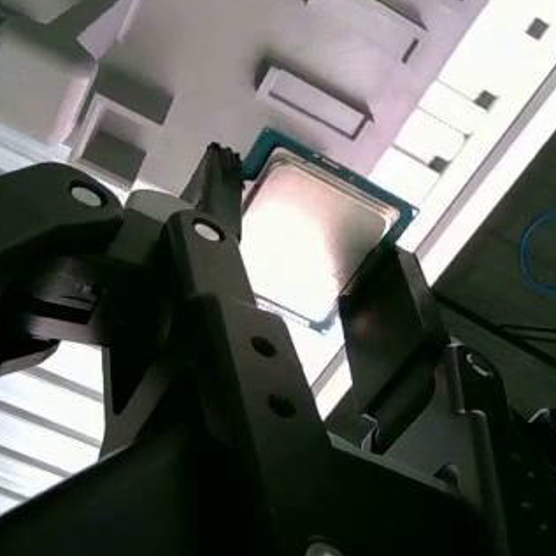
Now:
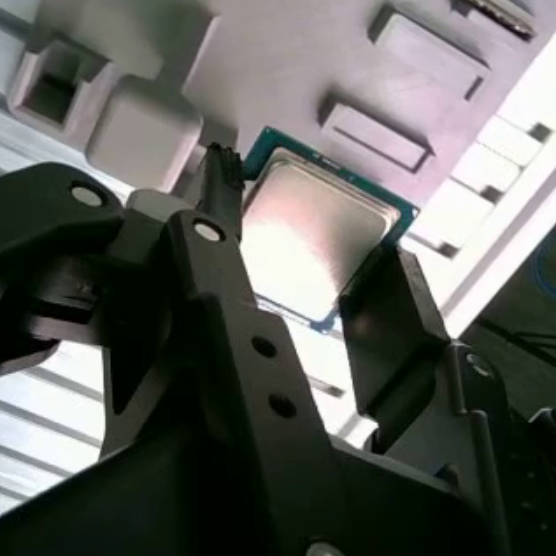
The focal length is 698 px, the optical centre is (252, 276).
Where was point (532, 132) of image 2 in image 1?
[477, 100]
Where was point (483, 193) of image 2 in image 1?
[430, 164]
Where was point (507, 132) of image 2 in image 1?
[450, 98]
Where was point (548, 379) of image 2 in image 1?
[535, 373]
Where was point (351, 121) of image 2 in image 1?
[287, 86]
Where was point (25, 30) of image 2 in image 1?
out of view
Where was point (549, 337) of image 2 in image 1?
[536, 330]
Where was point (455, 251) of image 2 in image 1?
hidden
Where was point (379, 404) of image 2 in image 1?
on the gripper
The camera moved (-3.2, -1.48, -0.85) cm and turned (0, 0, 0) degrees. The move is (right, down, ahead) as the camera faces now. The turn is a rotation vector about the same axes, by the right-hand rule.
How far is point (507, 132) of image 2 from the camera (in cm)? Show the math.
Same point in image 1: (450, 98)
Lens distortion: small
Corrected for the turn = (450, 98) rotated by (0, 0, 0) degrees = (450, 98)
Parallax in x = 450 − 507 = -57 px
Pixels from centre = 450 − 252 = 198 px
Depth = (focal length × move right − pixels from centre × move ahead) / parallax = (698 × (-3.2) − 198 × (-0.85)) / (-57) = (-2233.6 − (-168.3)) / (-57) = -2065.3 / (-57) = 36.2 cm
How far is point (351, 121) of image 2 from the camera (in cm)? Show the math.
Same point in image 1: (287, 86)
Lens distortion: small
Corrected for the turn = (287, 86) rotated by (0, 0, 0) degrees = (287, 86)
Parallax in x = 287 − 351 = -64 px
Pixels from centre = 287 − 252 = 35 px
Depth = (focal length × move right − pixels from centre × move ahead) / parallax = (698 × (-3.2) − 35 × (-0.85)) / (-64) = (-2233.6 − (-29.75)) / (-64) = -2203.85 / (-64) = 34.4 cm
